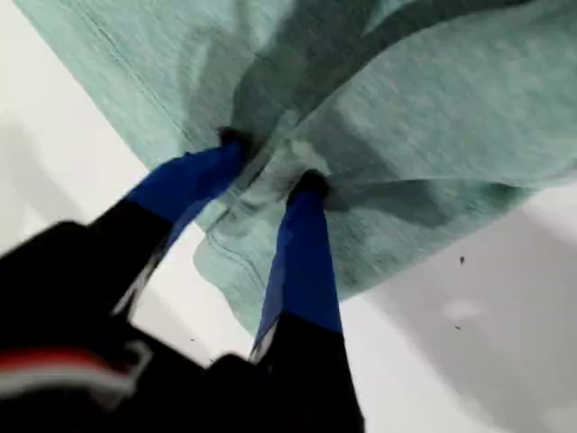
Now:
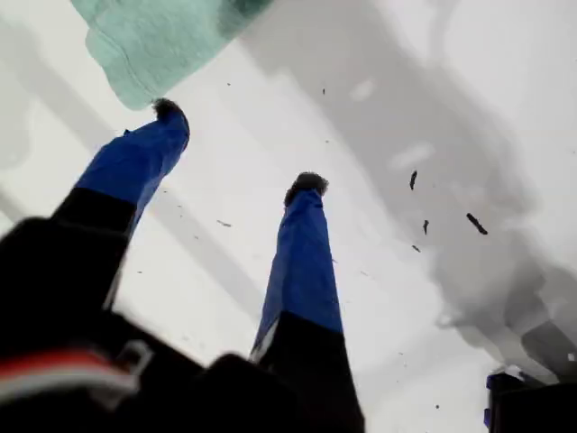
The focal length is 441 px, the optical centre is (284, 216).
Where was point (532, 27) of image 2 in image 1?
out of view
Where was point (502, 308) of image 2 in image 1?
out of view
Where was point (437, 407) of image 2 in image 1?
out of view
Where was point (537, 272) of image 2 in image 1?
out of view
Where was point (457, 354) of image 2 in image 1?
out of view
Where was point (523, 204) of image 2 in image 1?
out of view
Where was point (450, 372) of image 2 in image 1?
out of view
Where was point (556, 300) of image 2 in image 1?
out of view
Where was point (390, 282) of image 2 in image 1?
out of view
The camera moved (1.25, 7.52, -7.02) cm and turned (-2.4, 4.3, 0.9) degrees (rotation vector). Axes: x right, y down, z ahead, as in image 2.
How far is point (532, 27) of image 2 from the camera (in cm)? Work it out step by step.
Same point in image 1: out of view, so can't triangulate
Estimated depth ≈ 17.1 cm
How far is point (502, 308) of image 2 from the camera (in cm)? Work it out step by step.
Same point in image 1: out of view, so can't triangulate
Estimated depth ≈ 25.7 cm
